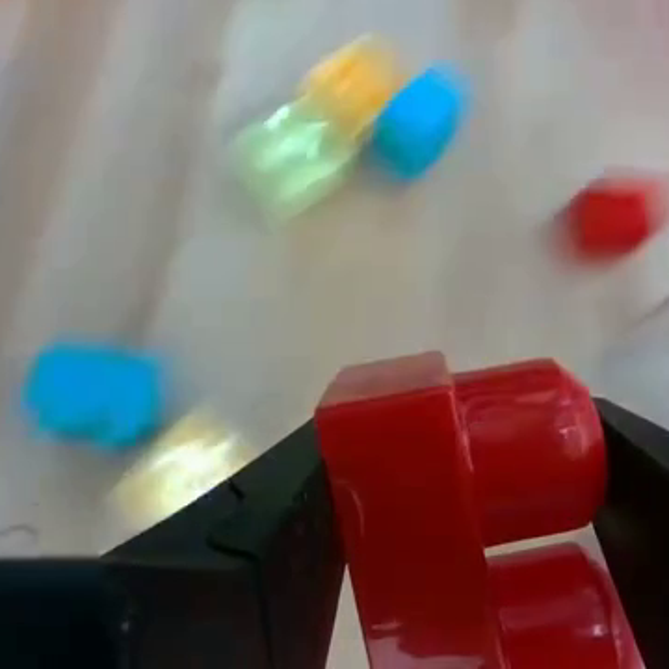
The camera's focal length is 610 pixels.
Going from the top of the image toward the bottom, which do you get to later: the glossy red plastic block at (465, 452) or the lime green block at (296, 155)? The glossy red plastic block
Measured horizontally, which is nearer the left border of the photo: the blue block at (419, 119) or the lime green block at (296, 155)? The lime green block
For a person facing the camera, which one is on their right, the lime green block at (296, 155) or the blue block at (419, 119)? The lime green block
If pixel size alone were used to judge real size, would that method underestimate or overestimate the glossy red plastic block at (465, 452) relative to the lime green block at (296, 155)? Overestimate
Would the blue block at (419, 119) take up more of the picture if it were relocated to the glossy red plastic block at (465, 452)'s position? Yes
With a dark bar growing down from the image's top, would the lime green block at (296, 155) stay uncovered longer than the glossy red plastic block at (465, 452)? No
